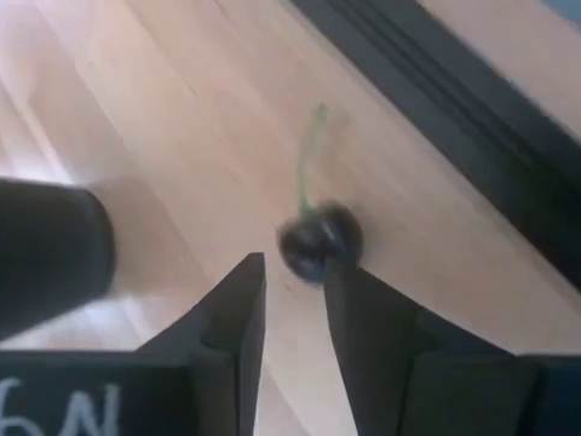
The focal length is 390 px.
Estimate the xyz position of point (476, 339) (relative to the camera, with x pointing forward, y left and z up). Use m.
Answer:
(0.067, -0.031, -0.020)

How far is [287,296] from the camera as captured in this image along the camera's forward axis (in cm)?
13.5

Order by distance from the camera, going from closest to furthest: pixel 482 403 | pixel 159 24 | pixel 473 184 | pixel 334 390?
pixel 482 403 → pixel 473 184 → pixel 334 390 → pixel 159 24

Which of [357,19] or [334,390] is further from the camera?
[334,390]

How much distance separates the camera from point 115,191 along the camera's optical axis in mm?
184

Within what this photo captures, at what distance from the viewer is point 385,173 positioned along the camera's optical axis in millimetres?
113

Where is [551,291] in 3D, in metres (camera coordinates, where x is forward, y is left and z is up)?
(0.095, -0.060, -0.017)

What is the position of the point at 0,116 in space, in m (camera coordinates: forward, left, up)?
(0.246, 0.195, 0.068)

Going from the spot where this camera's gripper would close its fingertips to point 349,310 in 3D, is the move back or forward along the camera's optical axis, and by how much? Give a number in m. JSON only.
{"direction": "back", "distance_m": 0.021}

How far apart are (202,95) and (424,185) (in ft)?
0.290

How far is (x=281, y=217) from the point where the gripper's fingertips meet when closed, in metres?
0.030

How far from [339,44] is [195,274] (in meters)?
0.101

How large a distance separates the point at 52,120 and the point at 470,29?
0.694 feet

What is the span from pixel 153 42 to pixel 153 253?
0.298 feet

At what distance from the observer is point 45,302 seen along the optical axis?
160 millimetres

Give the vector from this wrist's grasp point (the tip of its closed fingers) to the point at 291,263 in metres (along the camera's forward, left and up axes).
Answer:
(0.006, 0.001, 0.005)

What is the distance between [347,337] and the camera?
0.292 ft

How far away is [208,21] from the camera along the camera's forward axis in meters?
0.142

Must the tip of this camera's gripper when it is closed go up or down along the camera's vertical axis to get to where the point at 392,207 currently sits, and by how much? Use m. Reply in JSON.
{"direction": "up", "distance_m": 0.021}

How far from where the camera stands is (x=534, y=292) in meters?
0.097

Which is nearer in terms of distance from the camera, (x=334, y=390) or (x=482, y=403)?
(x=482, y=403)

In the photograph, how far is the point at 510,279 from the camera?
0.324 feet

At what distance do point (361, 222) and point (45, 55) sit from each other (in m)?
0.205

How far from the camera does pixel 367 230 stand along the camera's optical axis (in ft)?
0.385

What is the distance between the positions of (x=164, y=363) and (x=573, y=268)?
91 millimetres

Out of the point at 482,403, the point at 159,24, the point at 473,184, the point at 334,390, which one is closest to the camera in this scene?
the point at 482,403

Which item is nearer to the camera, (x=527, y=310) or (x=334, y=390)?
(x=527, y=310)
